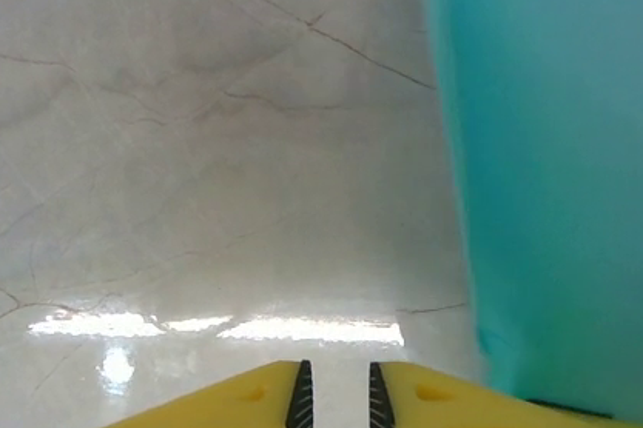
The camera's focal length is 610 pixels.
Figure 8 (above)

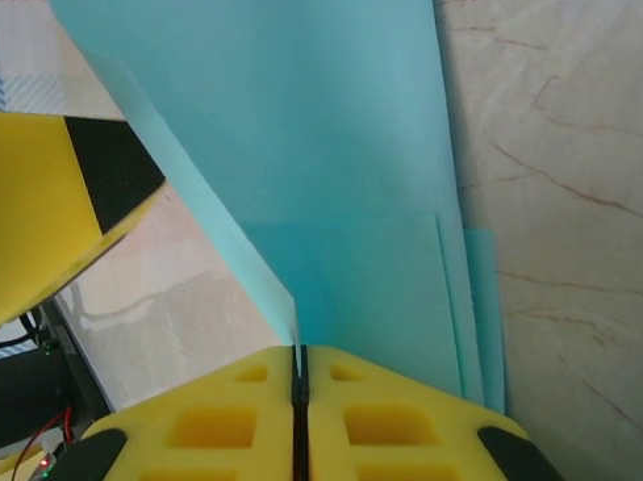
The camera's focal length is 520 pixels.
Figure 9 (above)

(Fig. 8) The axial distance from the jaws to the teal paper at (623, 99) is 5.6cm.
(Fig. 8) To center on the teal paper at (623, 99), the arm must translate right.
